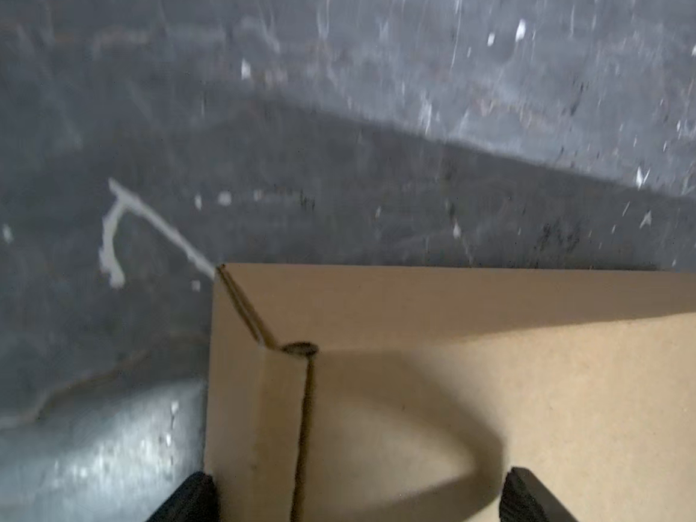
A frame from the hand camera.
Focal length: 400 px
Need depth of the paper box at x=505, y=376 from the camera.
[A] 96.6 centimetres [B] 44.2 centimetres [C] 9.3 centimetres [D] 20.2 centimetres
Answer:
[C] 9.3 centimetres
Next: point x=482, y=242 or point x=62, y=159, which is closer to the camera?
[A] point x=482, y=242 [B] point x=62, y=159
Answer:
[B] point x=62, y=159
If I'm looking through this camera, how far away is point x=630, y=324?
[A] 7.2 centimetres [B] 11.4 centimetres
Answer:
[B] 11.4 centimetres
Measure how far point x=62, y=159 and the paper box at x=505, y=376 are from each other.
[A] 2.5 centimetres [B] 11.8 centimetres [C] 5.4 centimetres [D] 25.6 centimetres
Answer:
[B] 11.8 centimetres
